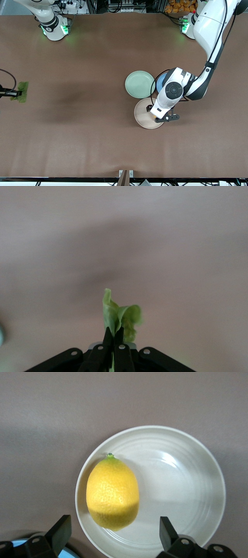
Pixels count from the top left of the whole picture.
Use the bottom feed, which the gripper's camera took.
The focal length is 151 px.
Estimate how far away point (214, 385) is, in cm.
19.5
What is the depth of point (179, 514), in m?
0.216
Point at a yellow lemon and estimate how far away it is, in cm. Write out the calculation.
Position in the image: (112, 494)
Opposite edges: (90, 473), (135, 518)
Apparent size = √((135 - 90)² + (518 - 473)²) = 64 px
True size ≈ 7.1 cm
Distance from the camera = focal length · true size / apparent size = 151 · 7.1 / 64 = 16.8 cm
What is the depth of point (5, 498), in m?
0.226
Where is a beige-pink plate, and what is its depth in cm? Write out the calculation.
Position in the image: (186, 488)
Opposite edges: (76, 508), (222, 474)
Apparent size = √((222 - 76)² + (508 - 474)²) = 150 px
True size ≈ 19.3 cm
Distance from the camera = focal length · true size / apparent size = 151 · 19.3 / 150 = 19.4 cm
